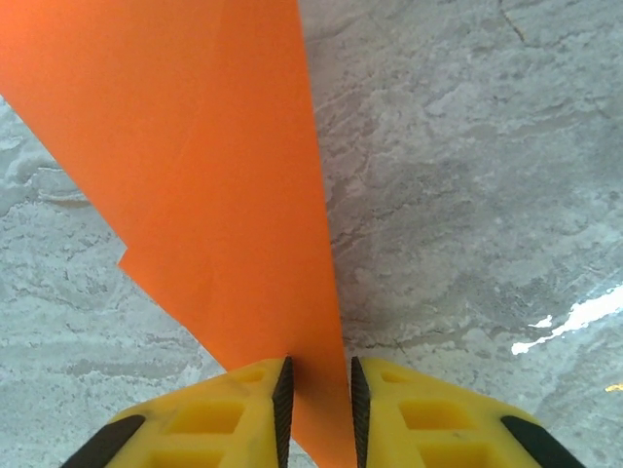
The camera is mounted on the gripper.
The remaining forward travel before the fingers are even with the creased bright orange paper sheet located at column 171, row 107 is 4.7 cm.
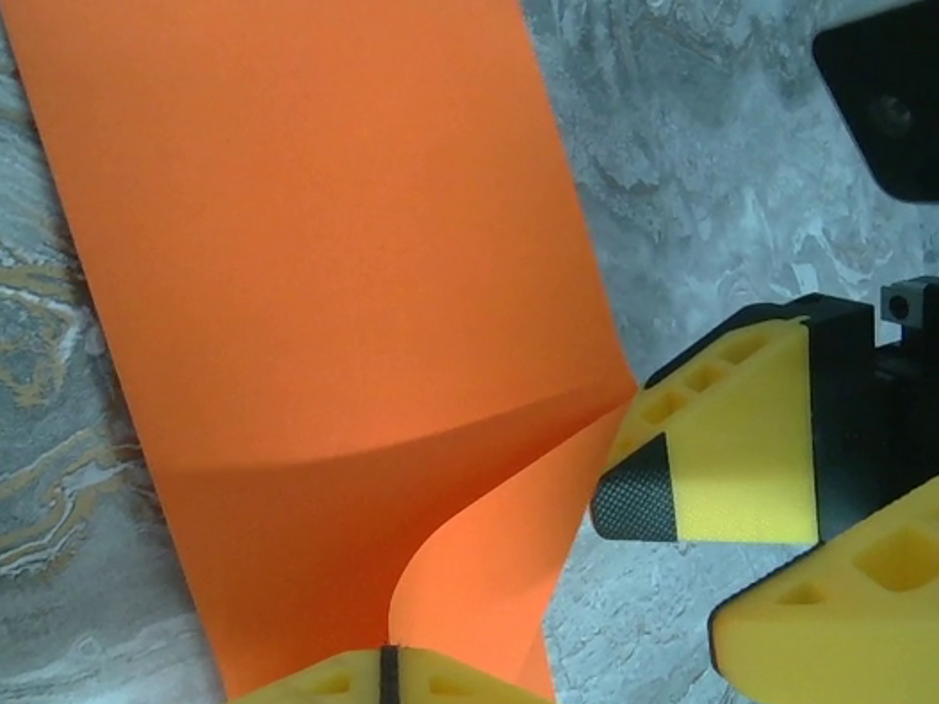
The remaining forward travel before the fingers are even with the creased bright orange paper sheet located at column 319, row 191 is 6.6 cm.
